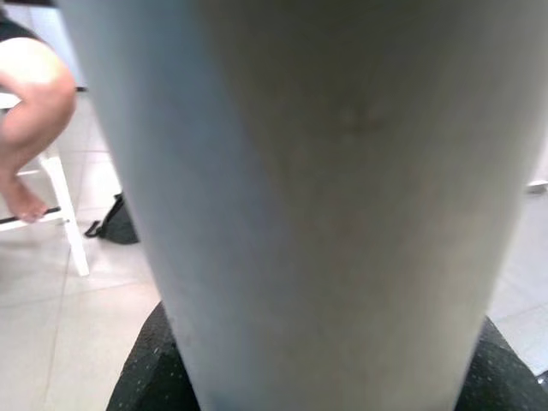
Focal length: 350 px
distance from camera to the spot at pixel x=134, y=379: 0.062 m
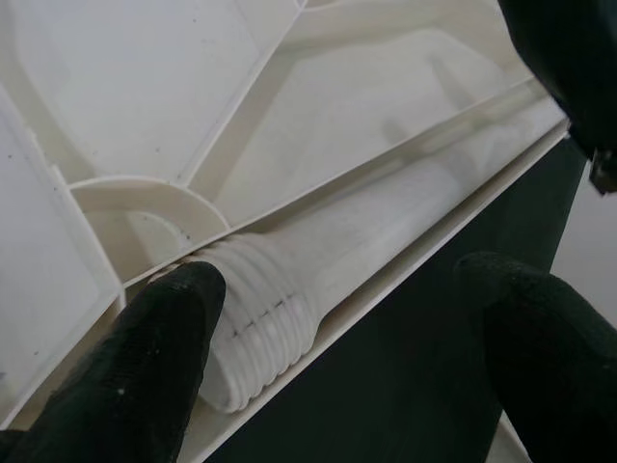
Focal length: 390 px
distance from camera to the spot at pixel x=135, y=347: 0.064 m
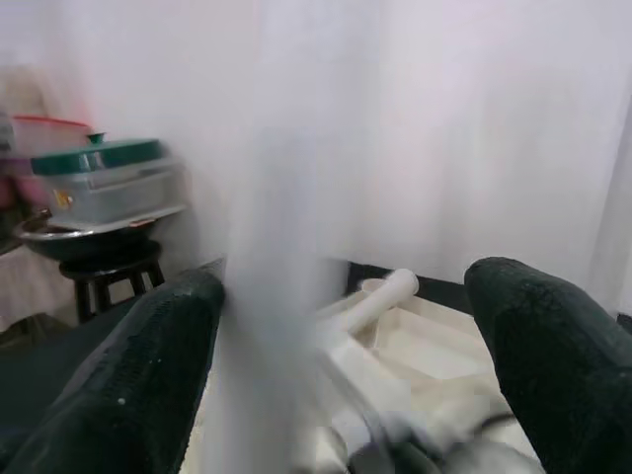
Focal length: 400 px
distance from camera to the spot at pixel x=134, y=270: 0.963 m
